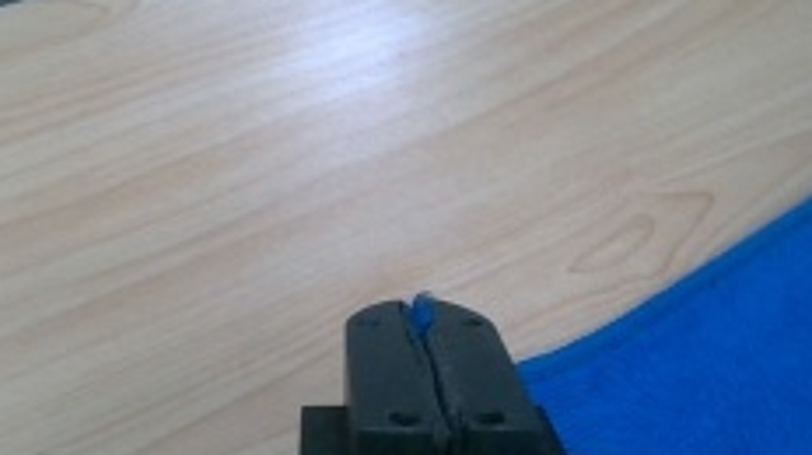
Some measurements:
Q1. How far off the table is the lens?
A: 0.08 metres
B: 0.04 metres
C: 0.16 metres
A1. C

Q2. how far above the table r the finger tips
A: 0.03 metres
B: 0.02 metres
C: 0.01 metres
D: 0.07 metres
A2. D

